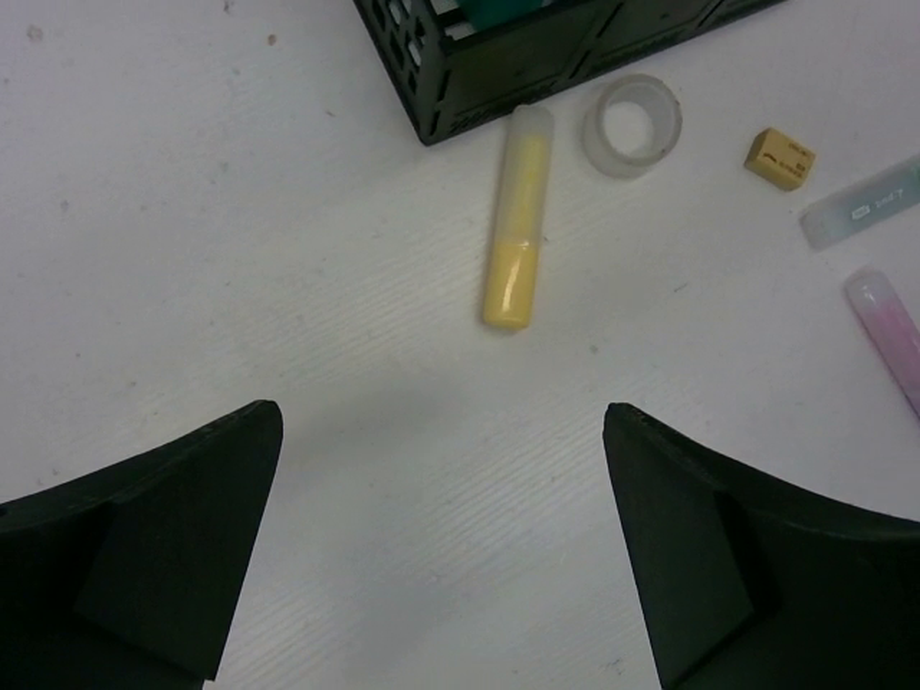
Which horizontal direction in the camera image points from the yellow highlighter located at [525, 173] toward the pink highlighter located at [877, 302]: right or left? Right
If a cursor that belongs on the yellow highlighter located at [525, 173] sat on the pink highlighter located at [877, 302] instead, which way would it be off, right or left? Right
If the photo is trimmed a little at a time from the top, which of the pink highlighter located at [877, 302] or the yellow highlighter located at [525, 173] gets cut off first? The yellow highlighter
